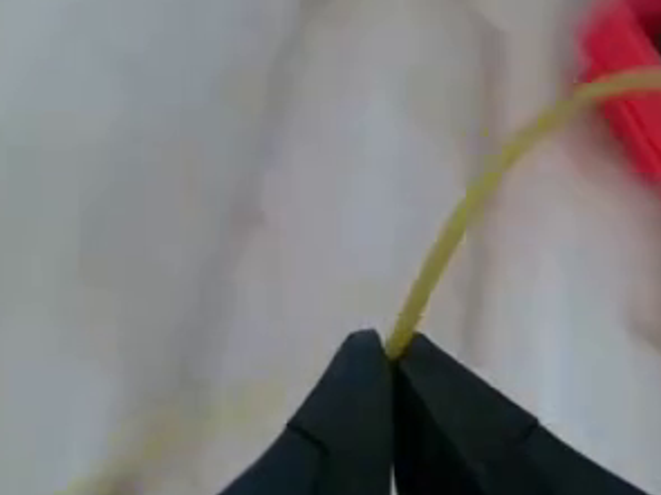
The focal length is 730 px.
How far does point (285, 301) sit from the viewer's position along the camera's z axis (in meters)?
0.29

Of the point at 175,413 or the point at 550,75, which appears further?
the point at 550,75

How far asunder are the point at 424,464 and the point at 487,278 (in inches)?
10.20

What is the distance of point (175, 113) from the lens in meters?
0.31

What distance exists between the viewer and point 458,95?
373mm

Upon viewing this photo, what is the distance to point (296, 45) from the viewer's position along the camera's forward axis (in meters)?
0.35

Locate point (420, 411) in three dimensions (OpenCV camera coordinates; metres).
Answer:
(0.010, 0.018, 0.082)

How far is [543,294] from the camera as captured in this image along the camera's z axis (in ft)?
1.11

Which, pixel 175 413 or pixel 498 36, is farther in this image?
pixel 498 36

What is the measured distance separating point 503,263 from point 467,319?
3.7cm

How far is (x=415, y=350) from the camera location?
0.10 meters

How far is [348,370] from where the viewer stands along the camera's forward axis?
0.291 ft

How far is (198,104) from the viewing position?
31.6cm

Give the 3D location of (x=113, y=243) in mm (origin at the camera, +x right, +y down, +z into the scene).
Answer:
(-84, -2, 277)

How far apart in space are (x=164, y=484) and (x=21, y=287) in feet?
0.29

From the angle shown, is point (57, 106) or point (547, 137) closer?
point (57, 106)

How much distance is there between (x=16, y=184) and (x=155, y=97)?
0.07m

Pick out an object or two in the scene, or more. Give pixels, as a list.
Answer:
- cord [451,231]
